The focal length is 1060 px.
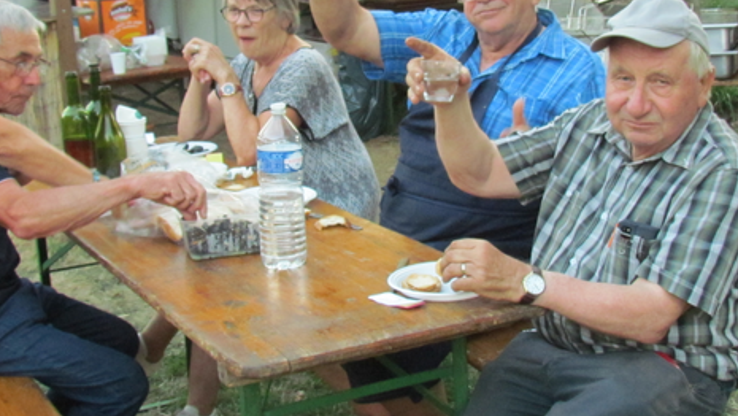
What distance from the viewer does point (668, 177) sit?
2.15 metres

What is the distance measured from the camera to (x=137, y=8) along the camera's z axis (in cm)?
730

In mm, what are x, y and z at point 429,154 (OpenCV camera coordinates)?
(176, -155, 3072)

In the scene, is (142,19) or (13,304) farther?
(142,19)

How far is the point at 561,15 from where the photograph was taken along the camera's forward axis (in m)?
6.32

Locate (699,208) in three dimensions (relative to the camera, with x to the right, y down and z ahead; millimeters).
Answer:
(647, 1, 2062)

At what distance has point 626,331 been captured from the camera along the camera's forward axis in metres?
2.07

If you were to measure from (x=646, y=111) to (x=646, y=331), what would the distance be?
45cm

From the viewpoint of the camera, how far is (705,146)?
7.01 ft

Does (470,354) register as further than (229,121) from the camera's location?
No

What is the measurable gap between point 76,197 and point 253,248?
45cm

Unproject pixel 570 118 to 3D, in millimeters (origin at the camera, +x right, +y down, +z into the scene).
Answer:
(475, -212, 2478)

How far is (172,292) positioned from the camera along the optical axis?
2400 mm

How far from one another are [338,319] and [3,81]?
1092 millimetres

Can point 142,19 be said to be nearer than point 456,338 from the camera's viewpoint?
No

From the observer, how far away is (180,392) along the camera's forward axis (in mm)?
3895

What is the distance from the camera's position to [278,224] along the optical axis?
2.52m

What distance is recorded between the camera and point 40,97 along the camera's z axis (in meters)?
6.80

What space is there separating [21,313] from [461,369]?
3.66 ft

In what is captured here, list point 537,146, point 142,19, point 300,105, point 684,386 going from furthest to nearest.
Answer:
point 142,19 → point 300,105 → point 537,146 → point 684,386

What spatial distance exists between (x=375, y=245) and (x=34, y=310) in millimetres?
887

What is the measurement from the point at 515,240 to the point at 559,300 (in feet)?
2.74

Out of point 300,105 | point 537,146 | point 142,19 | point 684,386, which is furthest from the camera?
point 142,19
